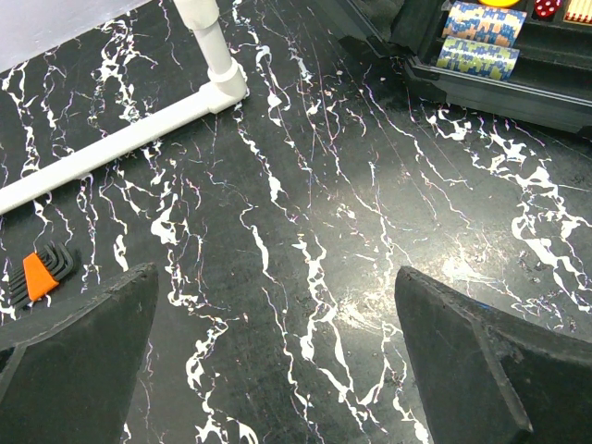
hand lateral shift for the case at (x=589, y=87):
29cm to the right
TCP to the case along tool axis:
25cm
